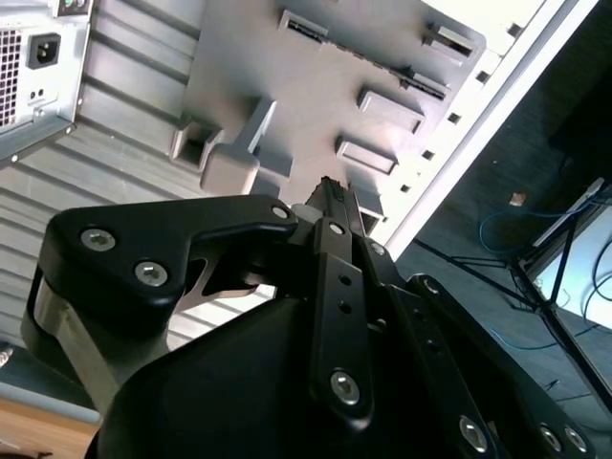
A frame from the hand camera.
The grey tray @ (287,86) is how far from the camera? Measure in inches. About 12.8 inches
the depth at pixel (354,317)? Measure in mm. About 84 millimeters
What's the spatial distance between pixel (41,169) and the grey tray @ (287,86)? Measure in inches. About 10.6 inches
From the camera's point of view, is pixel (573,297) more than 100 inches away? No
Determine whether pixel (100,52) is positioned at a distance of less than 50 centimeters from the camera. Yes
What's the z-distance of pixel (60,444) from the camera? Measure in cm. About 85.8 centimeters
